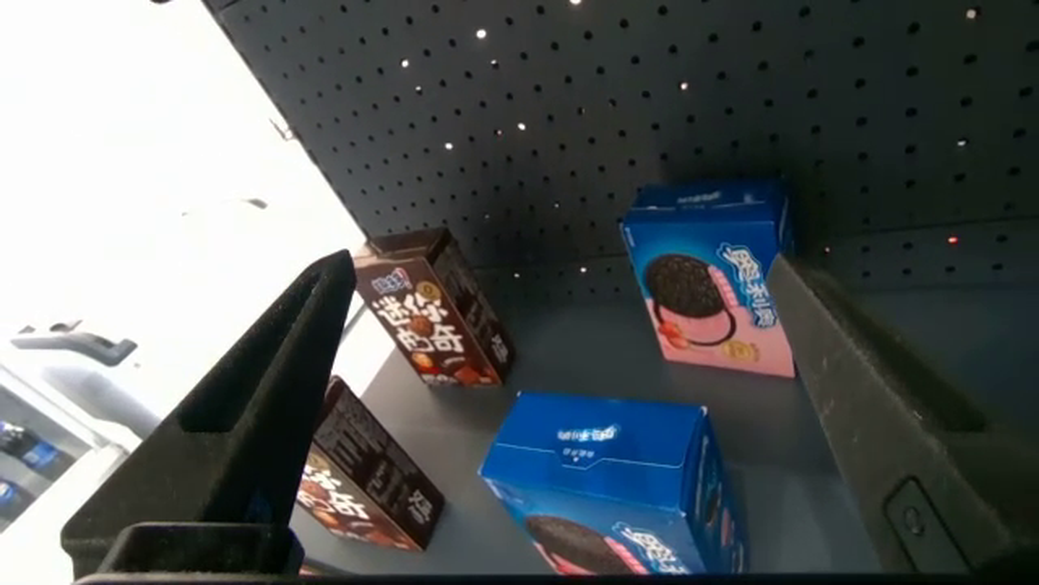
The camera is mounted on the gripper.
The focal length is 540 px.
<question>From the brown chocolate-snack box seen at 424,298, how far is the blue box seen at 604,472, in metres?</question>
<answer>0.257 m.</answer>
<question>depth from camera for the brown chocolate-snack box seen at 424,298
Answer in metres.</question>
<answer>0.439 m.</answer>
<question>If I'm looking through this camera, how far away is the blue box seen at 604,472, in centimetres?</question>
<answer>22.1 cm.</answer>
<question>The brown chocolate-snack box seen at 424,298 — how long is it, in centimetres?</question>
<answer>15.6 cm.</answer>
